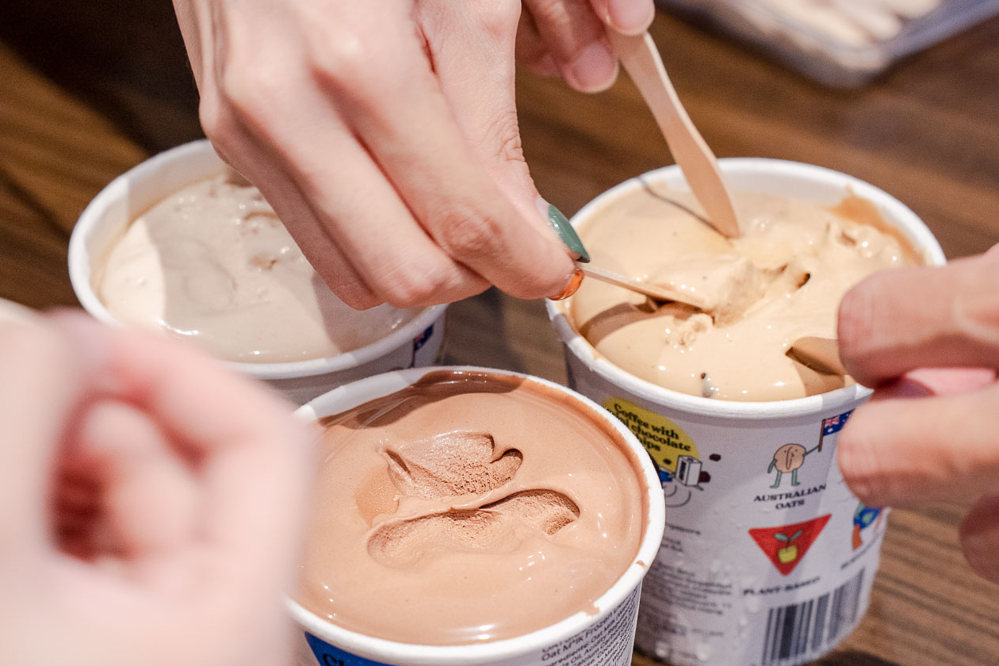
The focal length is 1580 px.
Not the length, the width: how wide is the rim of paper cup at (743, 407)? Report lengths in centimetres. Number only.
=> 8.3
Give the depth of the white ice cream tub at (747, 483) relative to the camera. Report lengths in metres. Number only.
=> 0.361
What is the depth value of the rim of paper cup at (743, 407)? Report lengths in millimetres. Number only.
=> 348
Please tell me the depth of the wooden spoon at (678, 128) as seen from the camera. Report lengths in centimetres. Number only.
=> 39.5
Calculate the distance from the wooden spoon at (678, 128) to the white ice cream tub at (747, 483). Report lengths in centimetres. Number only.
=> 9.4
